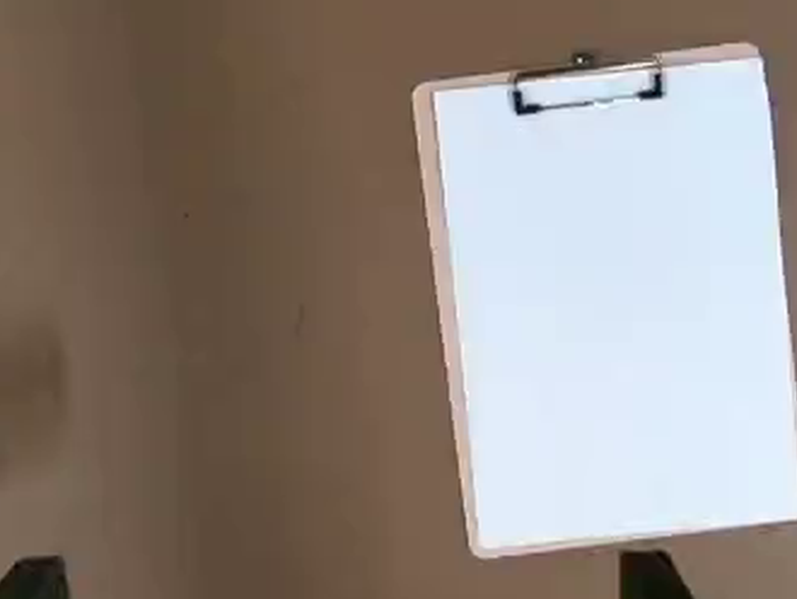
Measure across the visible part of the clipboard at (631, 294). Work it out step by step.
True size ≈ 22.2 cm
Edge pixels: (441, 318), (784, 276)
Size in the image = √((784 − 441)² + (318 − 276)²) = 346 px
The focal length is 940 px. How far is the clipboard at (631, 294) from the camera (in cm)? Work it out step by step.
Distance = focal length × true size ÷ size in the image = 940 × 22.2 ÷ 346 = 60.3 cm
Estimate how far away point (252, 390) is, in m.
0.607
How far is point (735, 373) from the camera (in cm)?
60.2
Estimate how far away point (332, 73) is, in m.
0.601
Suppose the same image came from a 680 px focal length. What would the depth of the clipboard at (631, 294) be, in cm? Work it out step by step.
Distance = focal length × true size ÷ size in the image = 680 × 22.2 ÷ 346 = 43.6 cm
